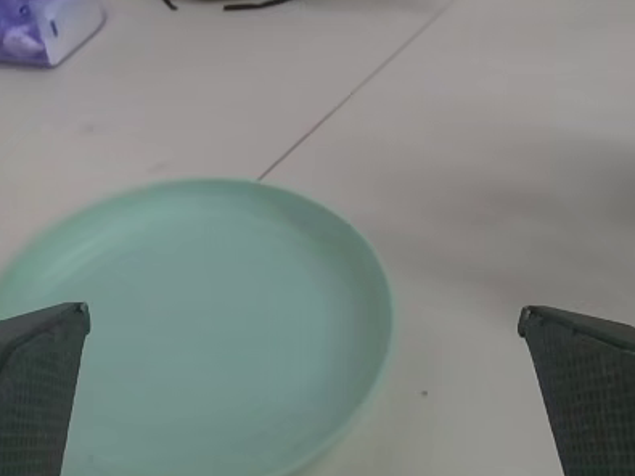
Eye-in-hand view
Farther one, pixel (x=143, y=233) or pixel (x=532, y=333)? pixel (x=143, y=233)
Of pixel (x=430, y=79) and pixel (x=336, y=388), which lies nearer to the camera? pixel (x=336, y=388)
Which of the two, pixel (x=582, y=407) or pixel (x=315, y=330), is further from the camera? pixel (x=315, y=330)
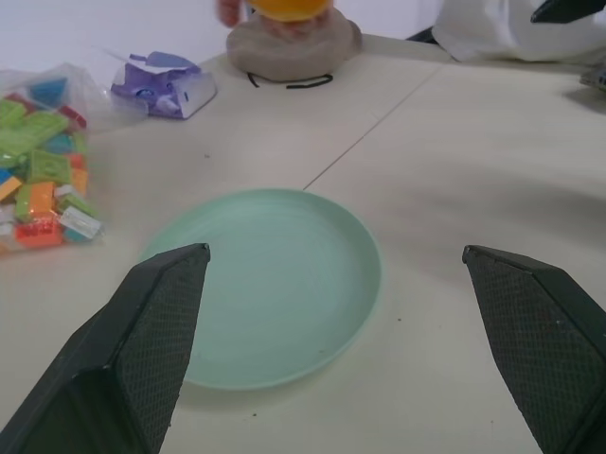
Farther one, pixel (x=186, y=360) or pixel (x=308, y=60)? pixel (x=308, y=60)
Of pixel (x=303, y=419) and pixel (x=361, y=249), which lies nearer to the camera? pixel (x=303, y=419)
Which of the two, pixel (x=34, y=101) or pixel (x=246, y=309), is further from the camera? pixel (x=34, y=101)
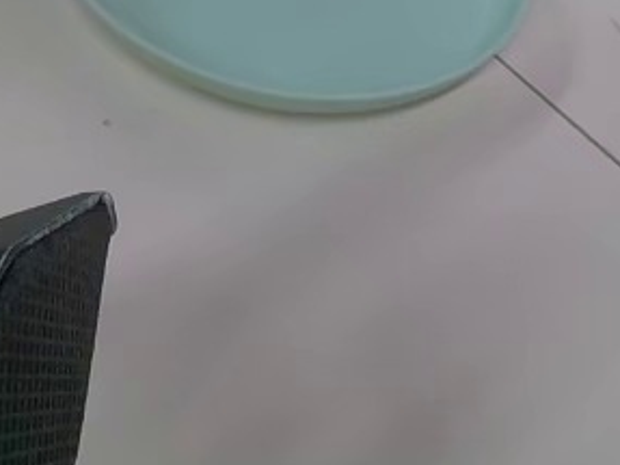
Farther one, pixel (x=70, y=14) or pixel (x=502, y=59)? pixel (x=502, y=59)
Of pixel (x=359, y=448) and pixel (x=448, y=50), which lies nearer to the camera? pixel (x=359, y=448)
Which of the two, pixel (x=5, y=437) or pixel (x=284, y=264), is further from the camera? pixel (x=284, y=264)
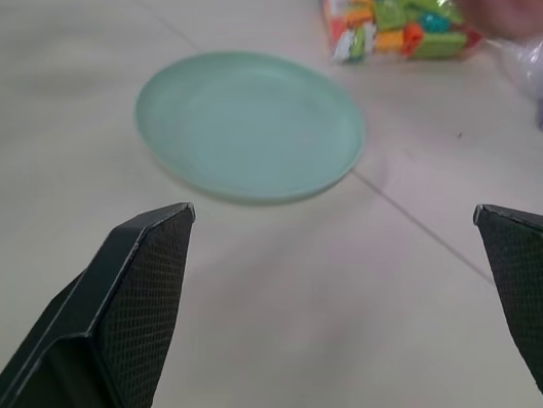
Farther one, pixel (x=155, y=184) or pixel (x=528, y=229)? pixel (x=155, y=184)
Of pixel (x=269, y=91) and pixel (x=156, y=334), which lies nearer to the camera? pixel (x=156, y=334)
Which of the two, pixel (x=130, y=290) or pixel (x=386, y=114), is further from the camera? pixel (x=386, y=114)
